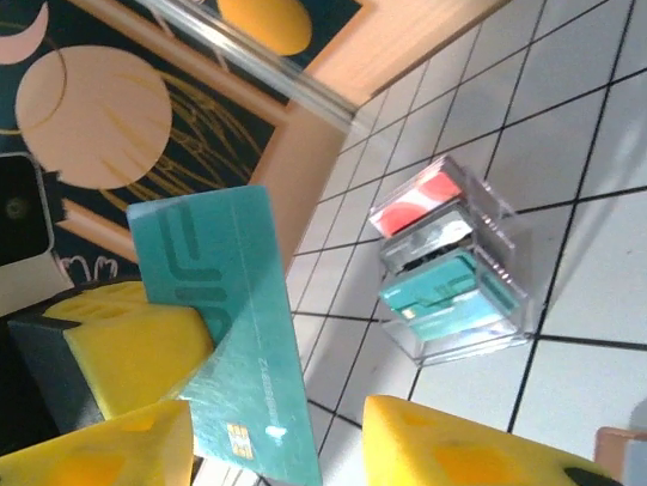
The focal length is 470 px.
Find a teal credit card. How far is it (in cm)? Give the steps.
Pixel: (206, 245)
Opposite edges: (195, 194), (248, 469)
Size in pixels = √((248 − 195)² + (469 − 194)²) = 280 px
Real size ≈ 8.4 cm
Depth = focal length × real size ÷ size in pixels = 470 × 8.4 ÷ 280 = 14.1 cm
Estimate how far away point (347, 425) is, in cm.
43.8
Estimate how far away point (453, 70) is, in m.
0.586
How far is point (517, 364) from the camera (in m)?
0.305
